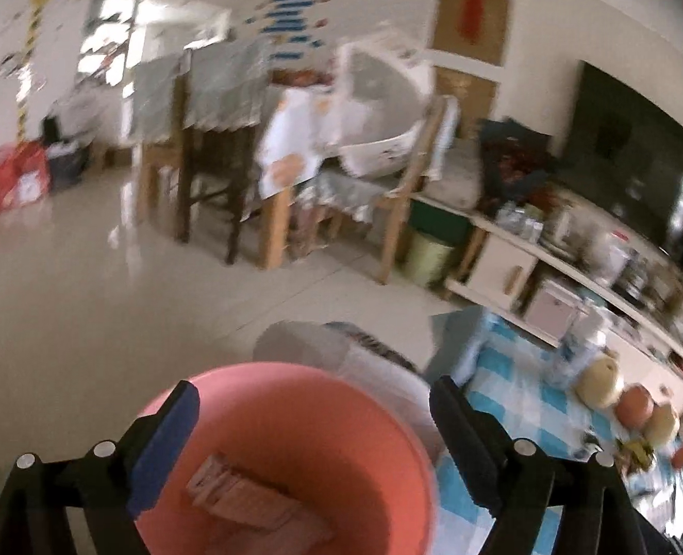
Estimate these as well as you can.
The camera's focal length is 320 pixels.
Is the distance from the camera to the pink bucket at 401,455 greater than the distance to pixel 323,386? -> No.
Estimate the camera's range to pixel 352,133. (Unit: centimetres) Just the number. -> 108.6
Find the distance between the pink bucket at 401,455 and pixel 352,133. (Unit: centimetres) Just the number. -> 110.4
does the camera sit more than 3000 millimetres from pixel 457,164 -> No.
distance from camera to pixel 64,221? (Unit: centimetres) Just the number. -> 137.2
